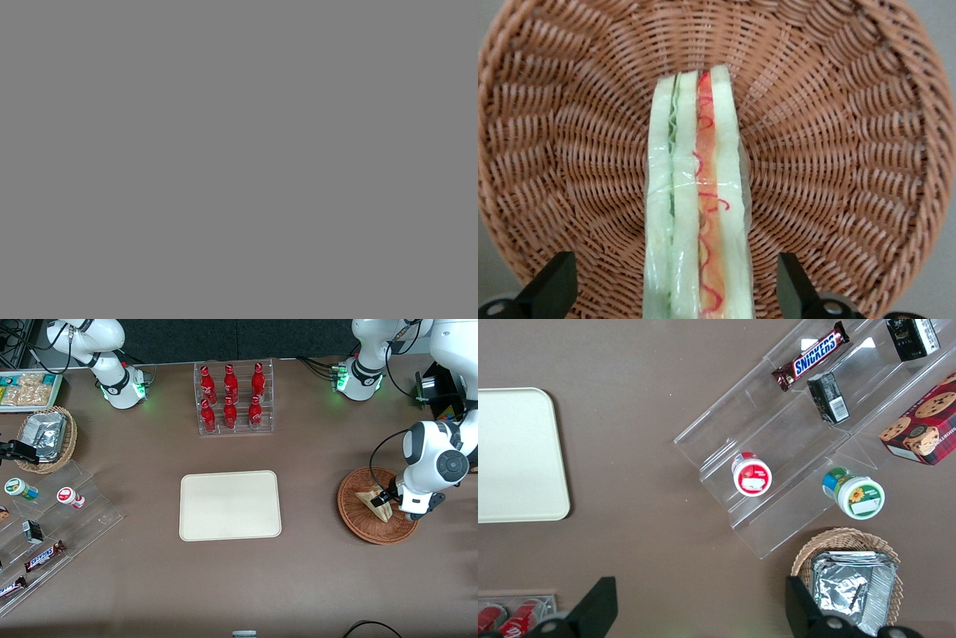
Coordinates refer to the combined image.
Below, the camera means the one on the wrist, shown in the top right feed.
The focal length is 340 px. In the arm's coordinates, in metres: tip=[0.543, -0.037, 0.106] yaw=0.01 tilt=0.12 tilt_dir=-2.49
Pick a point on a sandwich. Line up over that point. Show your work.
Sandwich: at (698, 214)
Spot straight below the gripper: (679, 257)
Gap right in the image ≈ 0.009 m
Gap up in the image ≈ 0.021 m
Image right, in the arm's axes = (cos(yaw), sin(yaw)) = (cos(0.01), sin(0.01)) = (1.000, 0.010)
Image up, in the arm's axes = (-sin(yaw), cos(yaw)) = (-0.010, 1.000)
Move = gap right × image right + gap up × image up = 0.009 × (1.000, 0.010) + 0.021 × (-0.010, 1.000) = (0.009, 0.021) m
New position = tip + move = (0.543, -0.037) + (0.009, 0.021) = (0.552, -0.016) m
Distance to move = √(0.009² + 0.021²) = 0.023 m
Lined up to begin with (within 0.02 m)? 0.023 ≥ 0.02, so no
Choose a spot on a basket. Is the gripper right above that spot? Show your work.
Basket: at (843, 108)
Spot straight below the gripper: (679, 257)
Gap right in the image ≈ 0.099 m
Gap up in the image ≈ 0.061 m
Image right, in the arm's axes = (cos(yaw), sin(yaw)) = (cos(0.01), sin(0.01)) = (1.000, 0.010)
Image up, in the arm's axes = (-sin(yaw), cos(yaw)) = (-0.010, 1.000)
Move = gap right × image right + gap up × image up = 0.099 × (1.000, 0.010) + 0.061 × (-0.010, 1.000) = (0.098, 0.062) m
New position = tip + move = (0.543, -0.037) + (0.098, 0.062) = (0.641, 0.025) m
Distance to move = √(0.098² + 0.062²) = 0.116 m
Lined up (within 0.02 m)? 0.116 ≥ 0.02, so no
